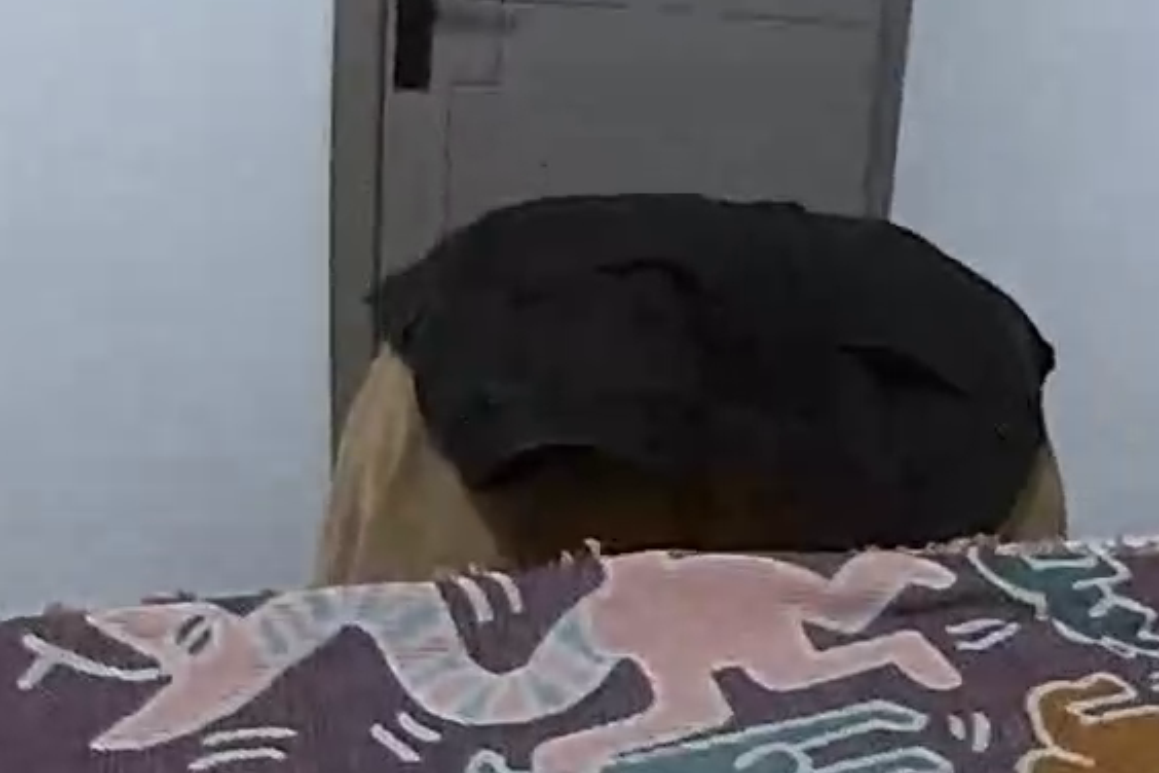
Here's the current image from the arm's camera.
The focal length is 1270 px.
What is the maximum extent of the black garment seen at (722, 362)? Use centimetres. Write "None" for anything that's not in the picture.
around 47.8cm
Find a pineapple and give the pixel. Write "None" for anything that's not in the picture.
None
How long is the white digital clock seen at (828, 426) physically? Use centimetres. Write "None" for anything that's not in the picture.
None
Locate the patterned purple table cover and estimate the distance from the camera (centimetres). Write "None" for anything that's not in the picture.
(874, 753), 57.4cm
